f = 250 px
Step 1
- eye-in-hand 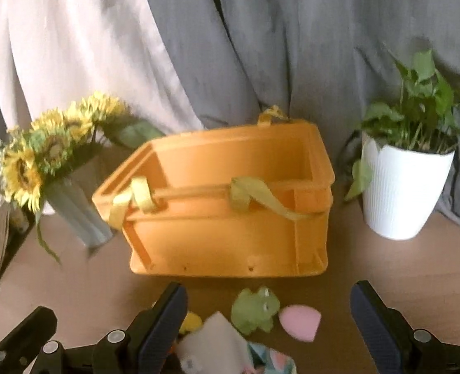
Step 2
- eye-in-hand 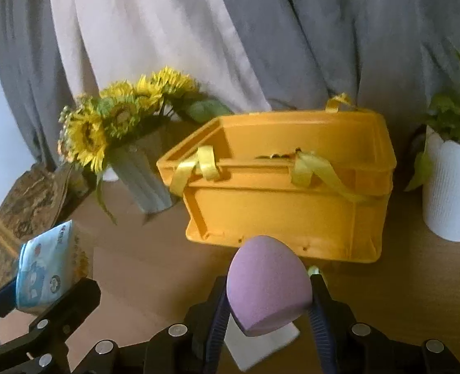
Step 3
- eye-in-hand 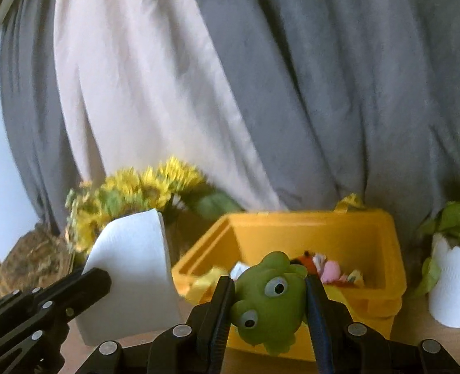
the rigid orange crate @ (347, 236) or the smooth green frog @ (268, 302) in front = smooth green frog
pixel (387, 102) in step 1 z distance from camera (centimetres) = 38.0
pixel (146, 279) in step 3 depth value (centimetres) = 15.0
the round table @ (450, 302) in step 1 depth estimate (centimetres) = 20.5
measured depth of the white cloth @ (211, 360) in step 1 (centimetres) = 22.7
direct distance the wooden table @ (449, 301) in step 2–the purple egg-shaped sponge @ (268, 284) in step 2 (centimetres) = 27.6
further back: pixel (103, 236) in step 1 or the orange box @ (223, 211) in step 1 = pixel (103, 236) in step 1
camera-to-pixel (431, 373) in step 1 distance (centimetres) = 3.8
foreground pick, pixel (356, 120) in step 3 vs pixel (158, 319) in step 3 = pixel (158, 319) in step 3
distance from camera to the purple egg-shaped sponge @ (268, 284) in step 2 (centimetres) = 8.8
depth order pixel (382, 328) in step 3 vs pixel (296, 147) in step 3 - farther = pixel (296, 147) in step 3
